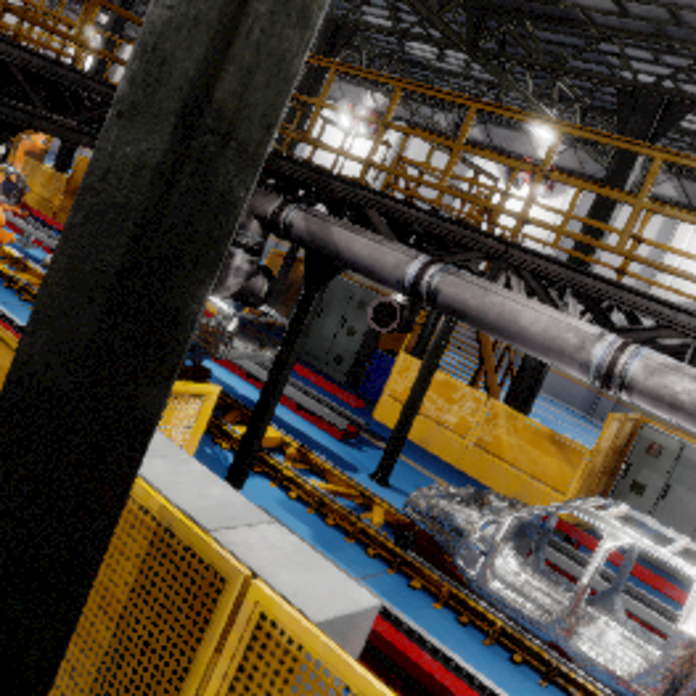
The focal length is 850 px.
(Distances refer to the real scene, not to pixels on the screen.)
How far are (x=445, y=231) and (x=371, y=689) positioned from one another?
6.59m

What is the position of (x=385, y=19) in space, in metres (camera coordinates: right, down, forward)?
(0.98, -9.37, 23.47)

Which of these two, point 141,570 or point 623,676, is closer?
point 141,570

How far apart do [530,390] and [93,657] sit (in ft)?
46.8

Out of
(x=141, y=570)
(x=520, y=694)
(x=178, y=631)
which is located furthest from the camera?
(x=520, y=694)

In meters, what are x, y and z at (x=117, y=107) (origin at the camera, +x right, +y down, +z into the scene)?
(-0.80, -0.83, 2.74)

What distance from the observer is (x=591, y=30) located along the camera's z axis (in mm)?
17643

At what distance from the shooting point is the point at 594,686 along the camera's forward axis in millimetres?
10037

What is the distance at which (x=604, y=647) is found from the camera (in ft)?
34.6

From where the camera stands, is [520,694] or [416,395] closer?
[520,694]

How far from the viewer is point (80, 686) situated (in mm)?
4383

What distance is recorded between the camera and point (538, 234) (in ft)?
111

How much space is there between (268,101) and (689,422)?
608 centimetres

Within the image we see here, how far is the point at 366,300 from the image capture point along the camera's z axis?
65.9ft

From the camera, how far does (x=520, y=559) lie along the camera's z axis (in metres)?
12.0

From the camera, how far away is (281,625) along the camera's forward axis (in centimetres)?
382

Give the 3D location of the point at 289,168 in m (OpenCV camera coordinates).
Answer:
(-0.79, -2.33, 10.65)

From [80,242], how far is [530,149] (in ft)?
109

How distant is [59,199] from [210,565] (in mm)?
21893

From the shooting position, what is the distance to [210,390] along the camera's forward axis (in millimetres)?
6467

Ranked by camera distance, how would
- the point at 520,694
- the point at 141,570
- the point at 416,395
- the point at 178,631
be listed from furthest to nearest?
the point at 416,395 > the point at 520,694 > the point at 141,570 > the point at 178,631

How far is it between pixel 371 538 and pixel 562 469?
6.15m
